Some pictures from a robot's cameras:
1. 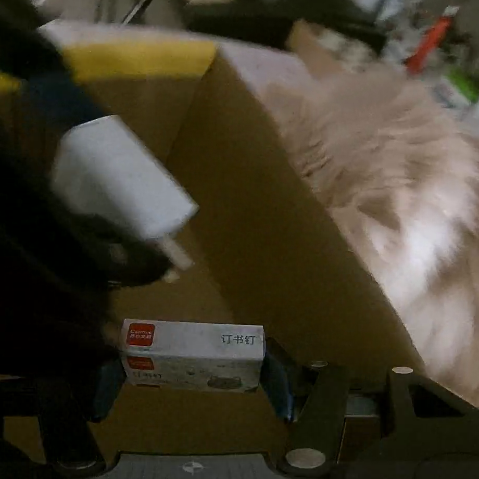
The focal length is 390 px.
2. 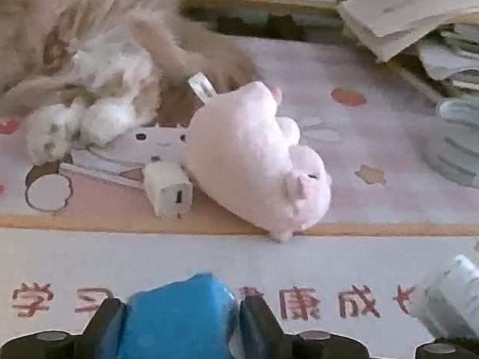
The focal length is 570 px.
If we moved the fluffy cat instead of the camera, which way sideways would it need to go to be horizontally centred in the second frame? Right.
